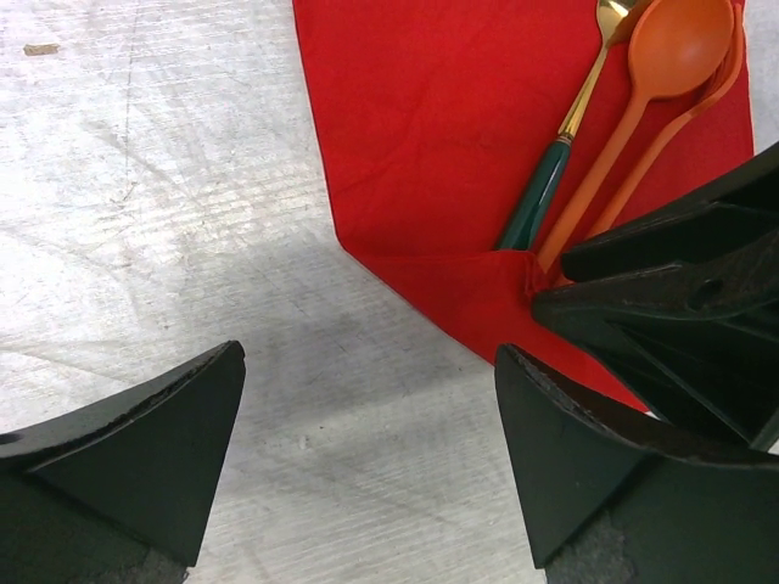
Does the gold stem @ (569, 128) lie closer than 6.9 cm to the tips of the claw?
Answer:
nope
Align with the orange spoon @ (679, 41): left or right?
Answer:
right
Tell me how much farther the gripper must advance to line up with the orange spoon @ (679, 41). Measure in centimetres.
Answer:
13.0
